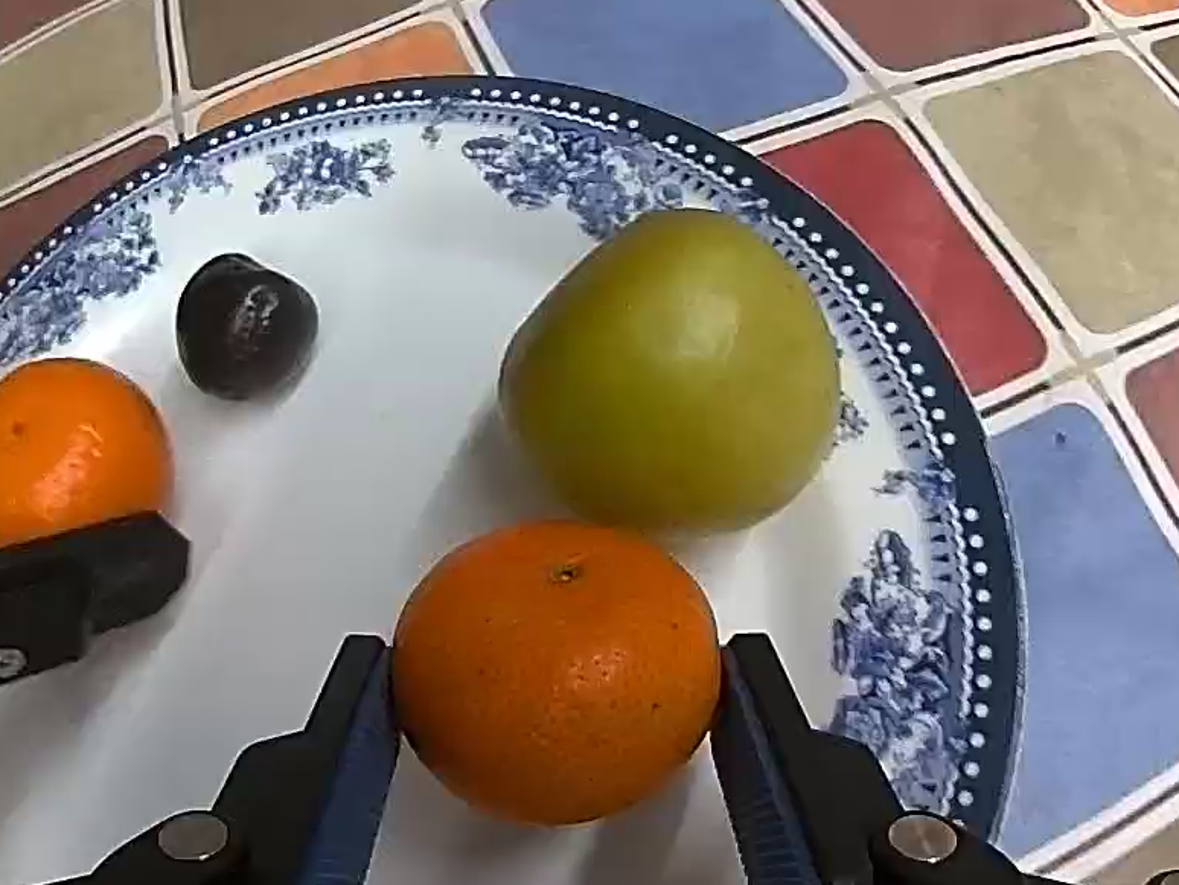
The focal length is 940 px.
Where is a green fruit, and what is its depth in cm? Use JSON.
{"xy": [672, 380], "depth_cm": 11.7}
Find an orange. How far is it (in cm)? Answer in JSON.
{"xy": [553, 675], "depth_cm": 10.1}
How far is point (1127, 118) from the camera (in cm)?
18.3
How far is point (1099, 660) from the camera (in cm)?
13.3
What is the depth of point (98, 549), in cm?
12.8
